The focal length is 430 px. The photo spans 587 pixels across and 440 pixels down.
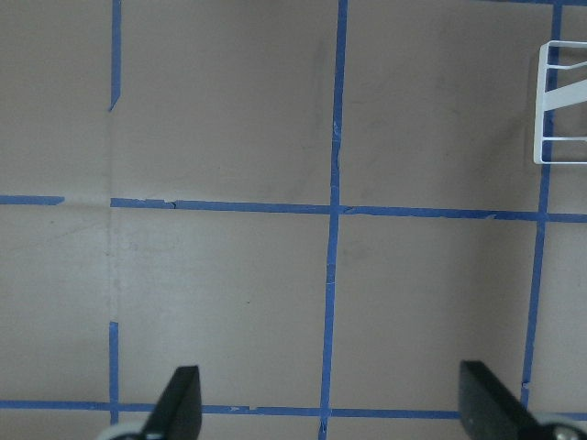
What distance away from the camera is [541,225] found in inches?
19.10

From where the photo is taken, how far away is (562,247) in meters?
0.49

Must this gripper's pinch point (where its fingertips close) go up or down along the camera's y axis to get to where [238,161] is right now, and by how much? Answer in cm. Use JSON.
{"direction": "up", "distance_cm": 12.2}

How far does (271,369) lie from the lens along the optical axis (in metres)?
0.50

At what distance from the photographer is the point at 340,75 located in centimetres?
46.6

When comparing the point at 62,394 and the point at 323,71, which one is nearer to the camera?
the point at 323,71

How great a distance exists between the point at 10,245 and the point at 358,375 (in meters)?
0.42

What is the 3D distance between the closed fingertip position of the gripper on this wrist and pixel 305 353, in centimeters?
34.9

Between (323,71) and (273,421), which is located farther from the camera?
(273,421)

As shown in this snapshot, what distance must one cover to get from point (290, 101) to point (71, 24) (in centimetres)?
24.8

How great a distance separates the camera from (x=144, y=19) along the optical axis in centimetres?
45.7

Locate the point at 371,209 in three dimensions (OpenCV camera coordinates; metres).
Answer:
(0.086, -0.012, 0.480)

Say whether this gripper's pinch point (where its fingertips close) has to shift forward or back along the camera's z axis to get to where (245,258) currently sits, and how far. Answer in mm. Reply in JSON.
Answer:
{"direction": "forward", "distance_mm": 323}

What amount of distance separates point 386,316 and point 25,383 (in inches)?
16.81

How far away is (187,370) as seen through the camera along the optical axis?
0.463 ft

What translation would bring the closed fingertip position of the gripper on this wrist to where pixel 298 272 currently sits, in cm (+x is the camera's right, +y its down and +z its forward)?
(-0.8, 0.2, 32.6)

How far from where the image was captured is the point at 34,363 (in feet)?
1.61

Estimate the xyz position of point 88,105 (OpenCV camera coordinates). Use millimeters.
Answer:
(-226, -125, 465)

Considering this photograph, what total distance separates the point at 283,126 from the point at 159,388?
334mm

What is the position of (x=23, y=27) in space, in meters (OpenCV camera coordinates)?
(-0.293, -0.207, 0.456)

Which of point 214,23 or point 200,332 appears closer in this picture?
point 214,23

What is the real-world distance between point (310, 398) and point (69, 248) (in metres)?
0.33

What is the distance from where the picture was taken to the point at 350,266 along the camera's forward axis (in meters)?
0.49

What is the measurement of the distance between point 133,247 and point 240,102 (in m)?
0.20

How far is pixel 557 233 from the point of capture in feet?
1.59
